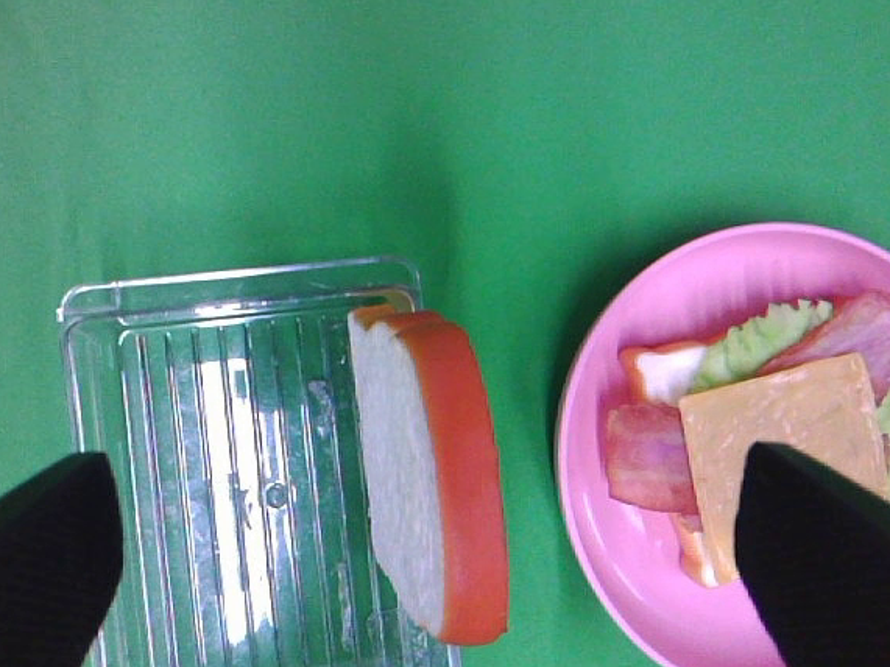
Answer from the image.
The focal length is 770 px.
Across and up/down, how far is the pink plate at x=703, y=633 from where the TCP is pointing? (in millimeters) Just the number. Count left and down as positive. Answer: -126, +191
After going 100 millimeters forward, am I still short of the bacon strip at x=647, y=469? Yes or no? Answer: Yes
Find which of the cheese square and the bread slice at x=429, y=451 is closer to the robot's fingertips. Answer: bread slice
